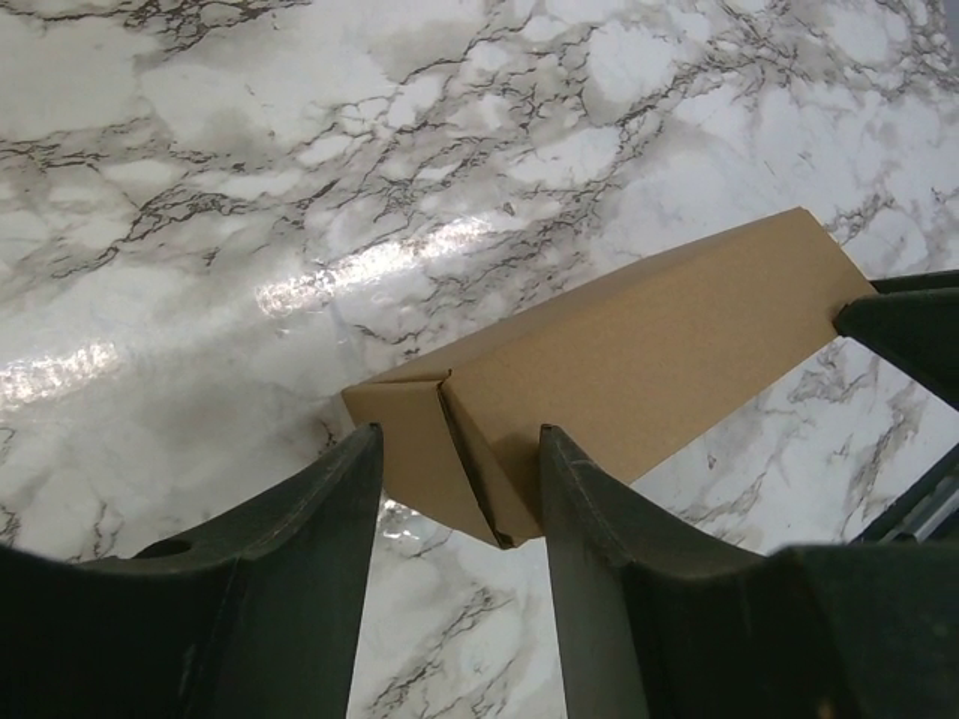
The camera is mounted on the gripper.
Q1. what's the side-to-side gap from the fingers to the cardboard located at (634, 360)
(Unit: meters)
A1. Something like 0.050 m right.

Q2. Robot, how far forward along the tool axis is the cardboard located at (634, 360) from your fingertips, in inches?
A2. About 1.2 in, forward only.

